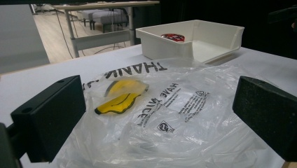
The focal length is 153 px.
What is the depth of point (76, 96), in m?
0.08
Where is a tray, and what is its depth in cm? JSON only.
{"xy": [165, 45], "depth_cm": 38.2}
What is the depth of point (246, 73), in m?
0.32
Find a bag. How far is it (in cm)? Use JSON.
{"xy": [175, 115], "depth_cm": 23.7}
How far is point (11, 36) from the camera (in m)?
1.24
